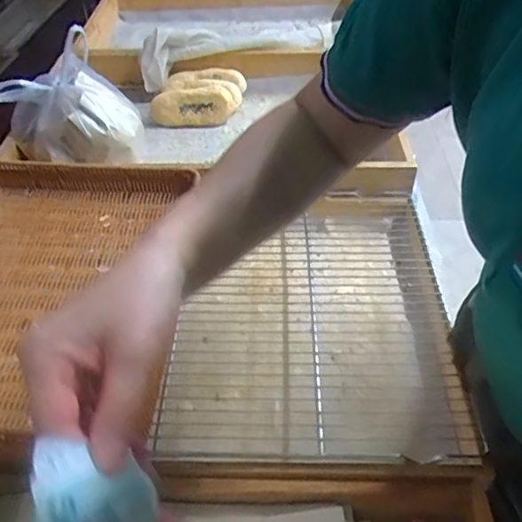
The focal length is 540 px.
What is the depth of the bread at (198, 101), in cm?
101.8
